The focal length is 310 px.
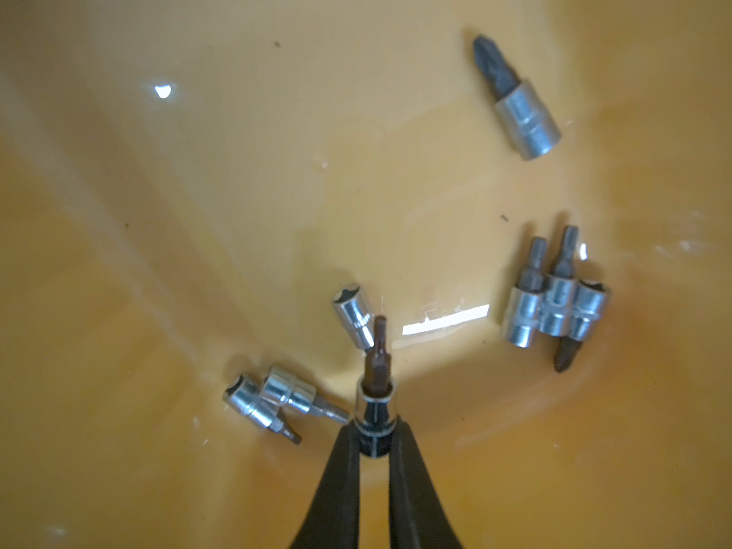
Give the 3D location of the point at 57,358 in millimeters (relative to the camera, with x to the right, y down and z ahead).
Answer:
(-75, 19, 78)

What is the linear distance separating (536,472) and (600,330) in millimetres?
51

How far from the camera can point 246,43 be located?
3.10 inches

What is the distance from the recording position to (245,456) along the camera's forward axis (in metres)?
0.12

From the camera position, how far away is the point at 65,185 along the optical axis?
0.288 ft

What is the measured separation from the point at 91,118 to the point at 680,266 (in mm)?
160

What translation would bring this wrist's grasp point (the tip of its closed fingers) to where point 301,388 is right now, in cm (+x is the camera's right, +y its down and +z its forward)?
(-2.6, -1.0, 1.6)

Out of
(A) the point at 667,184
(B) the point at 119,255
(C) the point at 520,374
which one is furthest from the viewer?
(C) the point at 520,374

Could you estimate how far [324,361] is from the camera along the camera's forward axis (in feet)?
0.37

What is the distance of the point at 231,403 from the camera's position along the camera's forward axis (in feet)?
0.35

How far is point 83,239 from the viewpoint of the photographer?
0.09 meters

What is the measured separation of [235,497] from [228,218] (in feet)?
0.28

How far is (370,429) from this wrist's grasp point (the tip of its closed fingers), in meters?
0.01

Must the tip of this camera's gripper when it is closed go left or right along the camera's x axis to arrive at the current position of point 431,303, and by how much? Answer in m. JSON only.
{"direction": "right", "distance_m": 0.020}

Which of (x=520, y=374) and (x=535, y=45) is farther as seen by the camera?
(x=520, y=374)

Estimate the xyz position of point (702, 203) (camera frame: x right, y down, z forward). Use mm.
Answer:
(74, -15, 66)

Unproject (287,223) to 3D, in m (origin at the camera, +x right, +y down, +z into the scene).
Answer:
(-0.024, -0.015, 0.095)

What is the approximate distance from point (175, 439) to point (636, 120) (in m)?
0.15

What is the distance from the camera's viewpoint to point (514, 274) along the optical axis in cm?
10.2

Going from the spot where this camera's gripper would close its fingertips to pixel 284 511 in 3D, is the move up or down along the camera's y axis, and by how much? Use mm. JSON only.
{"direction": "down", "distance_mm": 32}

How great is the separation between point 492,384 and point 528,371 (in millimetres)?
14

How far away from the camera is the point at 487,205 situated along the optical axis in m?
0.10

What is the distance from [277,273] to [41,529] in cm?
7.0

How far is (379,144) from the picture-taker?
88 millimetres

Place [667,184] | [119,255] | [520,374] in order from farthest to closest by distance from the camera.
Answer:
[520,374]
[119,255]
[667,184]

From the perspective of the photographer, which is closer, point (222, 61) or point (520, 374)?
point (222, 61)

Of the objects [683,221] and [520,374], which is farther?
[520,374]
